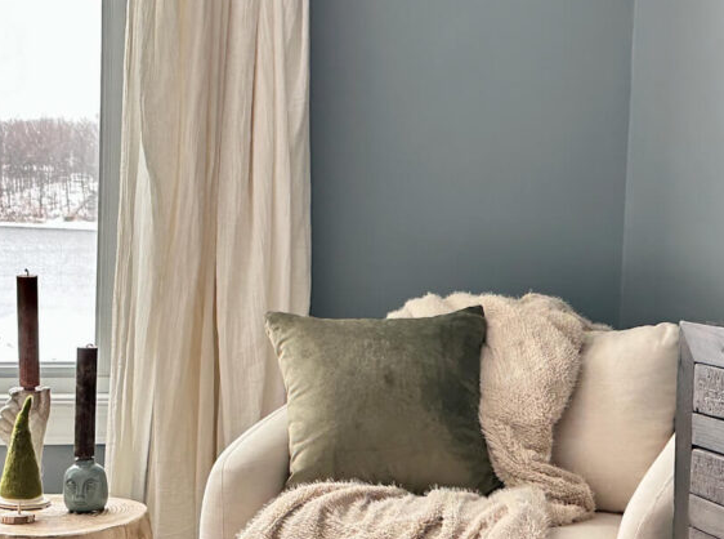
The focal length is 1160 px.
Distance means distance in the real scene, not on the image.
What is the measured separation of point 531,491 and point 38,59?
1.52 meters

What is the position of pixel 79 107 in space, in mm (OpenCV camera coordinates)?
(-648, -371, 2758)

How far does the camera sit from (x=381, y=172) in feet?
9.33

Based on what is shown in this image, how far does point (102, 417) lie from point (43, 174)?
22.6 inches

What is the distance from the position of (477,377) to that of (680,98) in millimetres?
952

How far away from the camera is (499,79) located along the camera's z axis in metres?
2.90

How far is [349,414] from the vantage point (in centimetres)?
213

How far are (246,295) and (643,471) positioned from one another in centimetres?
96

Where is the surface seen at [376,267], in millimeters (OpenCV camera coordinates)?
(37, -4, 2848)

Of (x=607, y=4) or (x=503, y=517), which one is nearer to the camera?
(x=503, y=517)

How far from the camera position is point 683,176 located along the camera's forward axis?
107 inches

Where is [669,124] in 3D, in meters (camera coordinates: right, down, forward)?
(0.74, -0.35, 2.78)

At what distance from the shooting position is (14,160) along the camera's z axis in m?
2.73

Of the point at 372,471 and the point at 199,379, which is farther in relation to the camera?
the point at 199,379

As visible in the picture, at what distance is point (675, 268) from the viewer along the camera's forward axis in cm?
272

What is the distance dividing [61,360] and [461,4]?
1280 mm

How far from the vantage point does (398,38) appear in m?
2.84

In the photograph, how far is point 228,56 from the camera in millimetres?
2642

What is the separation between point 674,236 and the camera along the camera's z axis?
2.73 m

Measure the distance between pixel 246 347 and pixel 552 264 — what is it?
32.8 inches
